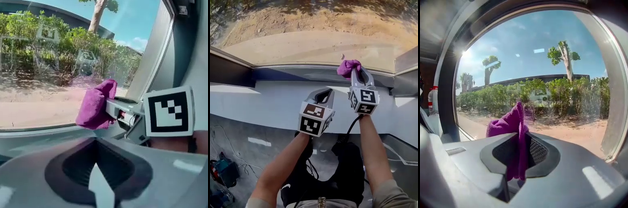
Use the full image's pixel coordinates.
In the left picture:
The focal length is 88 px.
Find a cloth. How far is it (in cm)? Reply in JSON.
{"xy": [96, 105], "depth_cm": 20.5}
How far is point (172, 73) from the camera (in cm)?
29.6
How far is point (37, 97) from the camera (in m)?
0.63
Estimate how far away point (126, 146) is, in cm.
7.8
